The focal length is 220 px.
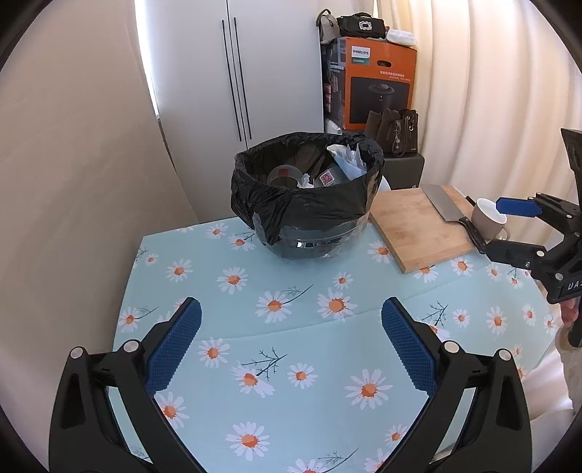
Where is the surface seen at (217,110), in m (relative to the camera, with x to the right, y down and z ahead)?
(-0.423, -0.736, 1.111)

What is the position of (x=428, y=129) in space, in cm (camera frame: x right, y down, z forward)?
(73.5, -57.4, 93.3)

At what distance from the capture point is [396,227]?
18.27 inches

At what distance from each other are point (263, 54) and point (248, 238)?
3.612 ft

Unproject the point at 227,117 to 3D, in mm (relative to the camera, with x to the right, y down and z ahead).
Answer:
(-373, -703, 1157)

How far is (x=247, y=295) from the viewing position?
0.39 meters

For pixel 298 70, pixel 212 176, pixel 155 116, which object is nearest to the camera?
pixel 155 116

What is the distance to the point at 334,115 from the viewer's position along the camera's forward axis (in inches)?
45.47

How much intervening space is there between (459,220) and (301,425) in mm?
558

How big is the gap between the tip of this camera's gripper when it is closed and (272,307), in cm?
25.6

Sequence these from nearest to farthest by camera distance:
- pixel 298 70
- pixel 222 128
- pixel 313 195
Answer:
pixel 313 195 → pixel 298 70 → pixel 222 128

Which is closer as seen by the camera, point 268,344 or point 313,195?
point 313,195

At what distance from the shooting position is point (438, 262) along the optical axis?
396mm

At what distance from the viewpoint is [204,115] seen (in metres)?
1.11

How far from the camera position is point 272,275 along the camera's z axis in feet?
1.38

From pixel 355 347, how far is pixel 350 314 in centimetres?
5.8

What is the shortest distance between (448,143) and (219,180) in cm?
139.1

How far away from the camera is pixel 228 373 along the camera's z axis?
11.34 inches

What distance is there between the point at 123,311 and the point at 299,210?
42.1cm

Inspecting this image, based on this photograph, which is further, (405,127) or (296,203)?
(405,127)

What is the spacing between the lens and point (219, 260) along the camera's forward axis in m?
0.45

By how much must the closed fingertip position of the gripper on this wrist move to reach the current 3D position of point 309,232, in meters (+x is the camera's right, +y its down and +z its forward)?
(0.028, -0.042, 0.203)

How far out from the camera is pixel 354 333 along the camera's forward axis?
1.063 feet

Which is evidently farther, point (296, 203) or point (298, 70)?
point (298, 70)

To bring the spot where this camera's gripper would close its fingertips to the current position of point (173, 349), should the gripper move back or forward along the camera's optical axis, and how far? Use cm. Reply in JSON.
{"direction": "back", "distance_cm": 5.2}

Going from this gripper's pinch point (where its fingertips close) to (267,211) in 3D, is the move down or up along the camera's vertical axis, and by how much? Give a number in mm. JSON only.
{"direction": "up", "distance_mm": 70}

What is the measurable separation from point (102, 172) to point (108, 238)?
17.1cm
